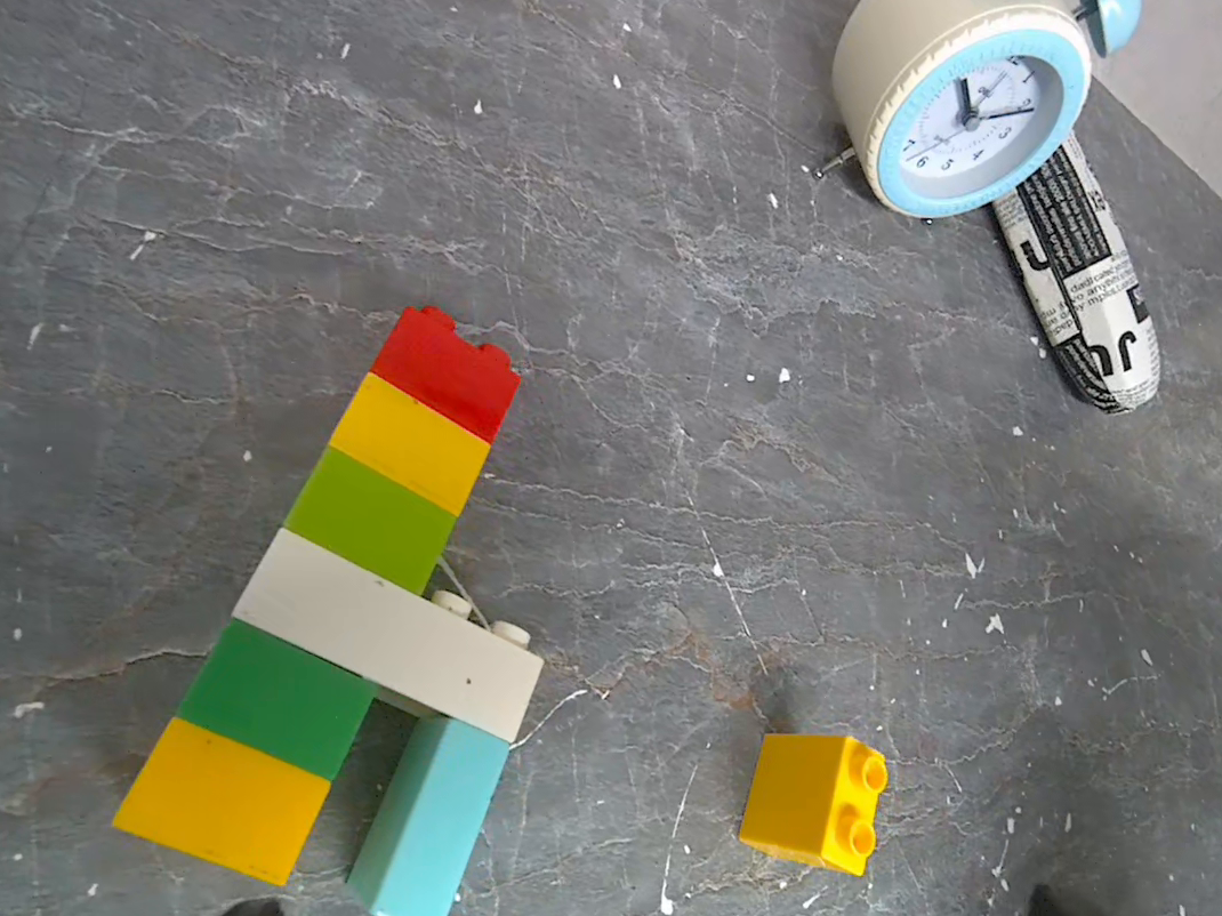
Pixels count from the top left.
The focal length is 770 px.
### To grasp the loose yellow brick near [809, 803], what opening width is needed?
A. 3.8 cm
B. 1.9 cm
A

